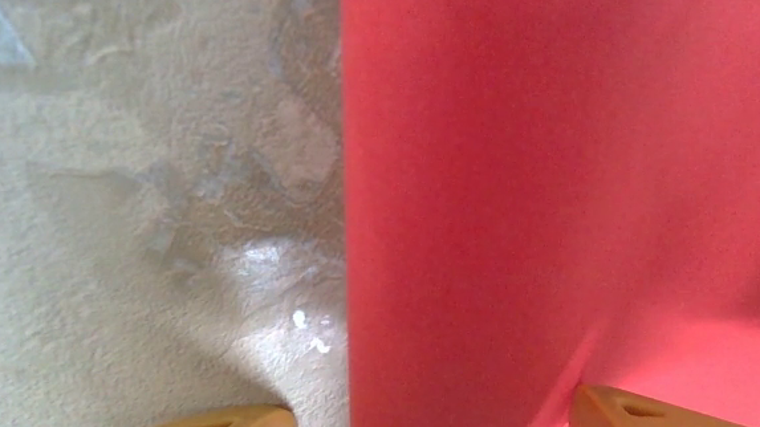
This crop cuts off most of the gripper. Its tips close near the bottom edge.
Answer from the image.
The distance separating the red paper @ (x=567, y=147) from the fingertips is 2 inches.
